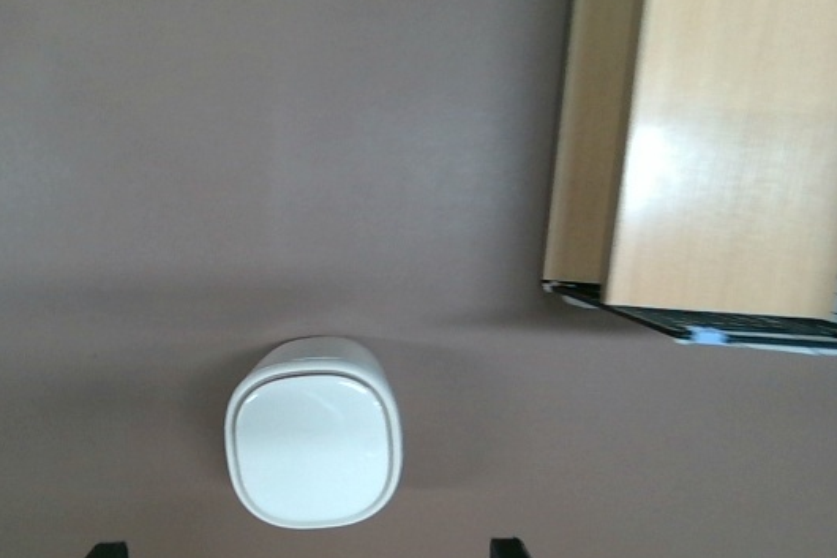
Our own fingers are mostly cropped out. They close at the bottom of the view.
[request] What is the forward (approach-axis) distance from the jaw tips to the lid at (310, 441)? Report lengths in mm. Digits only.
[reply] 295
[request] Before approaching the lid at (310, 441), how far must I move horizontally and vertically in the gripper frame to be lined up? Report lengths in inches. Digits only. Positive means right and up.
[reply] -1.0, -2.8
